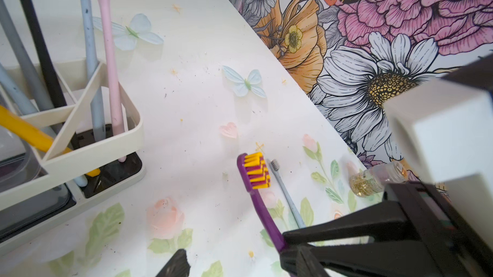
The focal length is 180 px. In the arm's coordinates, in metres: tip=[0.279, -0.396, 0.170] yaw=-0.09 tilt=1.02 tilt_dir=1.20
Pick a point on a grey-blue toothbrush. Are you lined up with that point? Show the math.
Grey-blue toothbrush: pixel (287, 193)
Going straight down, the gripper lands at: (189, 261)
Gap right in the image ≈ 0.162 m
Gap up in the image ≈ 0.103 m
Image right, in the arm's axes = (cos(yaw), sin(yaw)) = (cos(-0.09), sin(-0.09)) = (0.996, -0.090)
Image up, in the arm's axes = (-sin(yaw), cos(yaw)) = (0.090, 0.996)
Move = gap right × image right + gap up × image up = 0.162 × (0.996, -0.090) + 0.103 × (0.090, 0.996) = (0.171, 0.088) m
Goal = tip + move = (0.279, -0.396) + (0.171, 0.088) = (0.450, -0.308) m
Length of the move = √(0.171² + 0.088²) = 0.192 m
Lined up (within 0.02 m)? 0.192 ≥ 0.02, so no
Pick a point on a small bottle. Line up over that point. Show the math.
Small bottle: pixel (367, 181)
Going straight down, the gripper lands at: (189, 261)
Gap right in the image ≈ 0.350 m
Gap up in the image ≈ 0.140 m
Image right, in the arm's axes = (cos(yaw), sin(yaw)) = (cos(-0.09), sin(-0.09)) = (0.996, -0.090)
Image up, in the arm's axes = (-sin(yaw), cos(yaw)) = (0.090, 0.996)
Move = gap right × image right + gap up × image up = 0.350 × (0.996, -0.090) + 0.140 × (0.090, 0.996) = (0.361, 0.108) m
Goal = tip + move = (0.279, -0.396) + (0.361, 0.108) = (0.640, -0.288) m
Length of the move = √(0.361² + 0.108²) = 0.377 m
Already lined up (within 0.02 m)? 0.377 ≥ 0.02, so no
